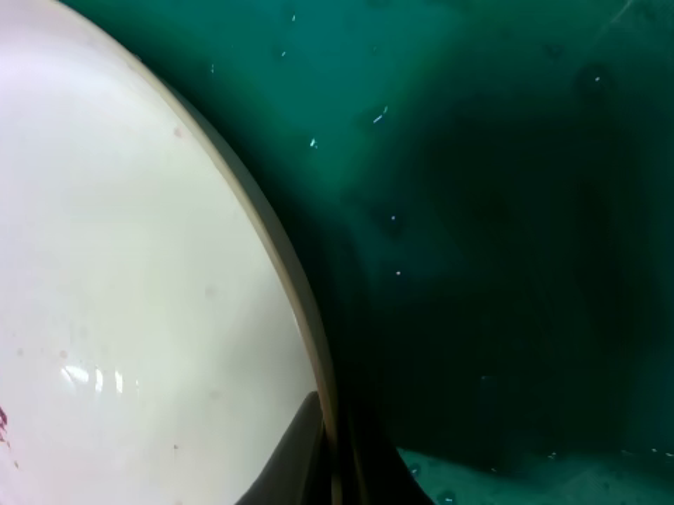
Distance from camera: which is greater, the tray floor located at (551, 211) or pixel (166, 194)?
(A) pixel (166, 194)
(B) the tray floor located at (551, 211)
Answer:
A
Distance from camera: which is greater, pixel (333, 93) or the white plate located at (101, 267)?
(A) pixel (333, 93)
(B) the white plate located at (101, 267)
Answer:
B
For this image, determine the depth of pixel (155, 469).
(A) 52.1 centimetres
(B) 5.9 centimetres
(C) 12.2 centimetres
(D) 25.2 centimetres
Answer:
C
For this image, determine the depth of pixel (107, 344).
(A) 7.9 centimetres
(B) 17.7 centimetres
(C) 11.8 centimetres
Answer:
C
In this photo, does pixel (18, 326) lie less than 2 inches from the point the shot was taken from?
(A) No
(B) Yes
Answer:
A
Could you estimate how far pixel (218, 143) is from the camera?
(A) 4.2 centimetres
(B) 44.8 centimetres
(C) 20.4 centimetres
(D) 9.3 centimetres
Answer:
D
